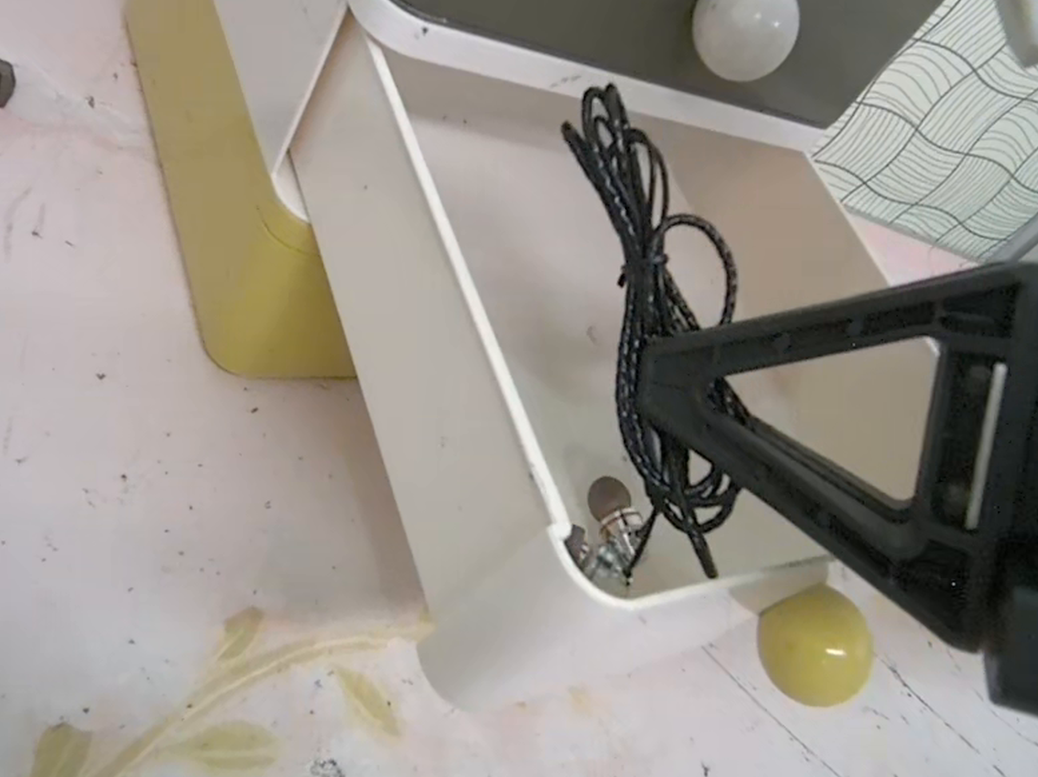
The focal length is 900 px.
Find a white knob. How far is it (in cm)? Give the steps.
Pixel: (747, 6)
Edges: (692, 22), (799, 22)
Size in pixels = 799 - 692 = 107 px
Actual size ~ 2.8 cm
Distance from the camera = focal length * actual size / size in pixels = 900 * 2.8 / 107 = 23.6 cm
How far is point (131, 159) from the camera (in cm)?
35.7
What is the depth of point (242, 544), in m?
0.28
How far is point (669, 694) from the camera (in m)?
0.33
